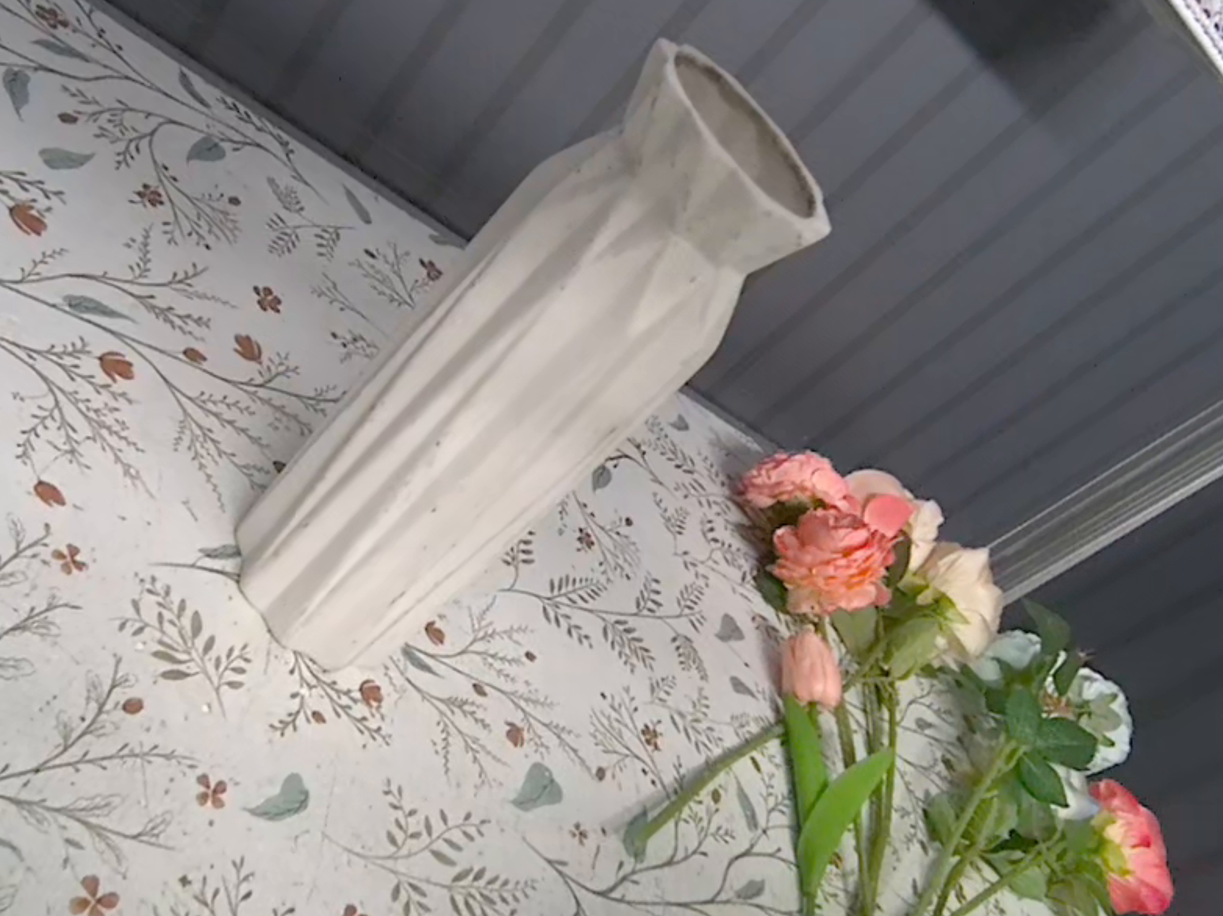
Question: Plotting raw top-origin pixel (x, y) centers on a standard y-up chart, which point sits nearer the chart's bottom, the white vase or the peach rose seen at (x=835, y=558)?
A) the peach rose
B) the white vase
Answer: B)

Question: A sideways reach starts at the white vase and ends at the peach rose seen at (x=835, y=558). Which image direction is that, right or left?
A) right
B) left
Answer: A)

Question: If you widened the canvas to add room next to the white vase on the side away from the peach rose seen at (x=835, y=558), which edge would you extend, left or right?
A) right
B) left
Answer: B)

